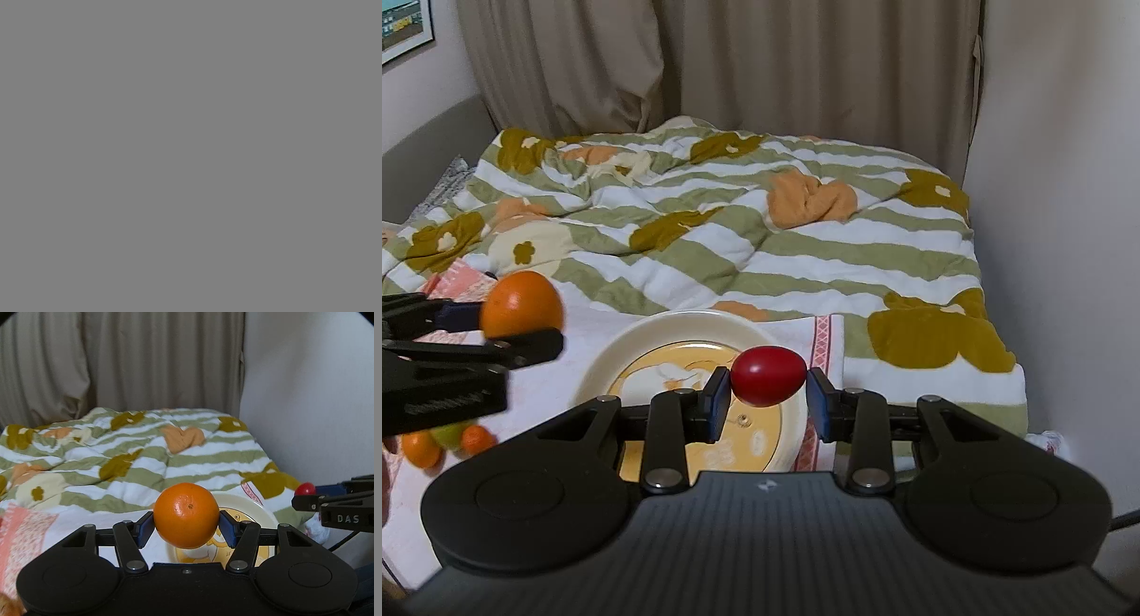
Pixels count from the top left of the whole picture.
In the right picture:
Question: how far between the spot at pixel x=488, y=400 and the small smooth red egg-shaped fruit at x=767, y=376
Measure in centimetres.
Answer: 11.7

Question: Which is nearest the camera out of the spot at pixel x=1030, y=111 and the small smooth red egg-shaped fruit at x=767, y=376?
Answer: small smooth red egg-shaped fruit at x=767, y=376

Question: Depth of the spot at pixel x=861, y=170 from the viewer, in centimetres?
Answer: 94.8

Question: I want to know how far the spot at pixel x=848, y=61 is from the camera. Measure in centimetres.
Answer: 102.1

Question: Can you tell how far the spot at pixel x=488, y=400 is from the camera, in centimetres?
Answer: 10.5

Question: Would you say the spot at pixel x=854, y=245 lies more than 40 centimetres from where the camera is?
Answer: yes

